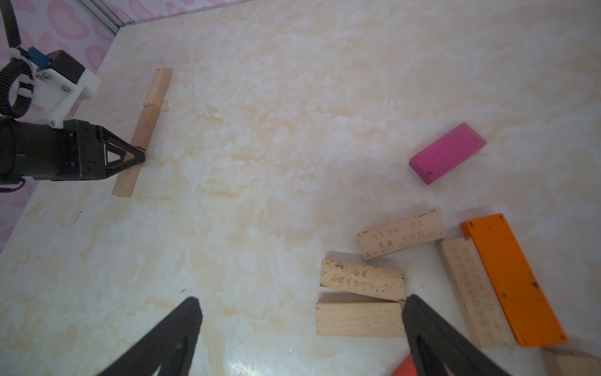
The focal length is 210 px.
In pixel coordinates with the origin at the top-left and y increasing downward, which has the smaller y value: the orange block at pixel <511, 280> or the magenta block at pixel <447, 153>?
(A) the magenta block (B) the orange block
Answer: (A)
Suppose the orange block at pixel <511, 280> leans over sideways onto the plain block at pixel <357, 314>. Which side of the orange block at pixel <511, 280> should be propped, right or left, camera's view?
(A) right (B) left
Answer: (B)
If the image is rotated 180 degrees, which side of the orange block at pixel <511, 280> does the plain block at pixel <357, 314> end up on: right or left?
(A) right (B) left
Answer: (A)
